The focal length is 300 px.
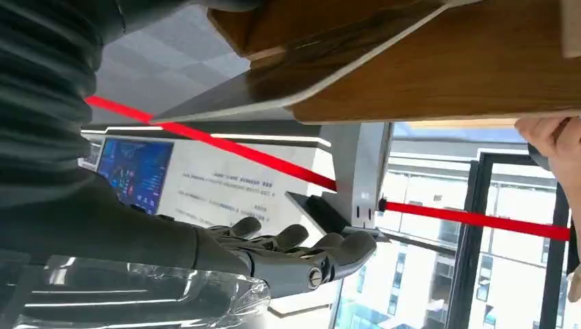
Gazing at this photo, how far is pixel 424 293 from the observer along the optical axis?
3315 mm

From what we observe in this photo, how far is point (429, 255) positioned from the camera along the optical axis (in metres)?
3.376

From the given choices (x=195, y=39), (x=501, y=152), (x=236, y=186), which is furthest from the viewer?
(x=236, y=186)

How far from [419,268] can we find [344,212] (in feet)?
9.073

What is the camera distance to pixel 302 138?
334.7cm

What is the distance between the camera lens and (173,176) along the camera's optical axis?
5.045 metres

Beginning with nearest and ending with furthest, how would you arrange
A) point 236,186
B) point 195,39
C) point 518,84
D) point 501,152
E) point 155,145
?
point 518,84 → point 195,39 → point 501,152 → point 236,186 → point 155,145

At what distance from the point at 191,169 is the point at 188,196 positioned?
43.8 cm

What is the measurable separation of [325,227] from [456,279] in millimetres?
2487

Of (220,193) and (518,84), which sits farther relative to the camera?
(220,193)

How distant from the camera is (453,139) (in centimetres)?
288.0

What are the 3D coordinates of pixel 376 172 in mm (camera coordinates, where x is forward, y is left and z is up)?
(1330, -383, -26)

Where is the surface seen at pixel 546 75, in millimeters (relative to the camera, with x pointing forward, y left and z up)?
(70, -61, 22)

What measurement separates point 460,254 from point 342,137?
2409mm

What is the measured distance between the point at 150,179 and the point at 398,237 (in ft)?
14.594

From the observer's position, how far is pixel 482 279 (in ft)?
9.780

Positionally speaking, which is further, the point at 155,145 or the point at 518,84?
the point at 155,145

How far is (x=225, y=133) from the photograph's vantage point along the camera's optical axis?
4.419 metres

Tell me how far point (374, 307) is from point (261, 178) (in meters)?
2.105

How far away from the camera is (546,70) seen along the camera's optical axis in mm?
70

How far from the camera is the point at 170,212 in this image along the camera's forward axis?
4.791m

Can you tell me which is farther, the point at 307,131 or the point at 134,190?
the point at 134,190

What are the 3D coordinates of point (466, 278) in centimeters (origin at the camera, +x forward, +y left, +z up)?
(287.0, -171.2, -109.5)
